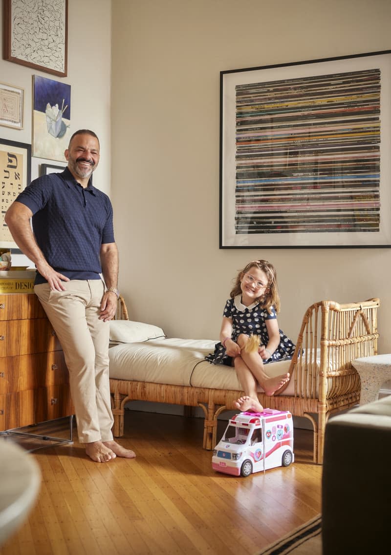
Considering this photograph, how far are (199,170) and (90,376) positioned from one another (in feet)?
5.32

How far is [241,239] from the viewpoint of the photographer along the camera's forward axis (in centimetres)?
370

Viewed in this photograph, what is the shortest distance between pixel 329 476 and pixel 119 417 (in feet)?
6.95

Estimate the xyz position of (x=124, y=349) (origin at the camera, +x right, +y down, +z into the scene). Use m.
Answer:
(-0.38, 0.39, 3.32)

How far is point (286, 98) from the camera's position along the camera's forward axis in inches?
140

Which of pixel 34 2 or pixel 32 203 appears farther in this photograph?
pixel 34 2

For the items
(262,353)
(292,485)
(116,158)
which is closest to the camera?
(292,485)

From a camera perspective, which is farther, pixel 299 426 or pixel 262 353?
pixel 299 426

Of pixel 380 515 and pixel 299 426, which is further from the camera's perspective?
pixel 299 426

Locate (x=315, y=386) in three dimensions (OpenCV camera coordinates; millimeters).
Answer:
(538, 491, 2766)

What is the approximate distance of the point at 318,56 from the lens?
11.5 ft

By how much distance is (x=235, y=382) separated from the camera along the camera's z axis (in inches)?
115

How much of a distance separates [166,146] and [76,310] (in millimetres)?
1566

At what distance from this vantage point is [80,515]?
206 centimetres

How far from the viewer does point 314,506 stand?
2180mm

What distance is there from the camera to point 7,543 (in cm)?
189

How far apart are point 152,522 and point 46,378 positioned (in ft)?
3.76

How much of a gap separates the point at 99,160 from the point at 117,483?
7.69 feet

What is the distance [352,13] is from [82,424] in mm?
2596

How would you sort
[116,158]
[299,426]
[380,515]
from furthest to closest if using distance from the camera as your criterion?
[116,158], [299,426], [380,515]

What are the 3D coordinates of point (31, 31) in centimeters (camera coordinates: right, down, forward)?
(-93, -140, 350)

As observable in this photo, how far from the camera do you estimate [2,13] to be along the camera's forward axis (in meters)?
3.35

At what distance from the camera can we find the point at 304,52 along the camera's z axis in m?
3.53
